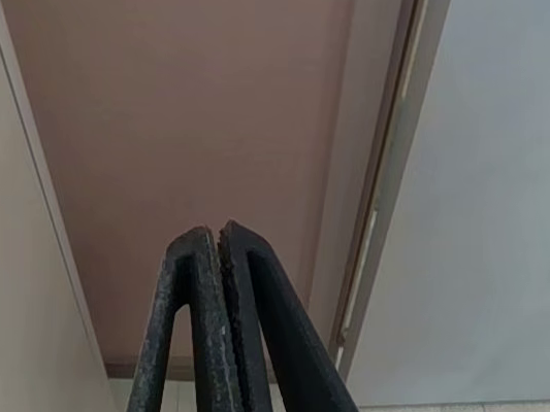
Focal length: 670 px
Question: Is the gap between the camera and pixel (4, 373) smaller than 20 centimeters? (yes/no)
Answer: No.

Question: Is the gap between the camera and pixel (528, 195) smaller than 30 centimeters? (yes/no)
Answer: No.

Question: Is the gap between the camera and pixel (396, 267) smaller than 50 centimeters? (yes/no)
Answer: No.

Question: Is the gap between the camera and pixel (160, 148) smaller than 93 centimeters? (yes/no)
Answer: Yes.

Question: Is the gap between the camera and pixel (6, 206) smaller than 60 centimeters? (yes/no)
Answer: Yes.

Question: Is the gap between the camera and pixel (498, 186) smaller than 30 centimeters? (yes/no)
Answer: No.

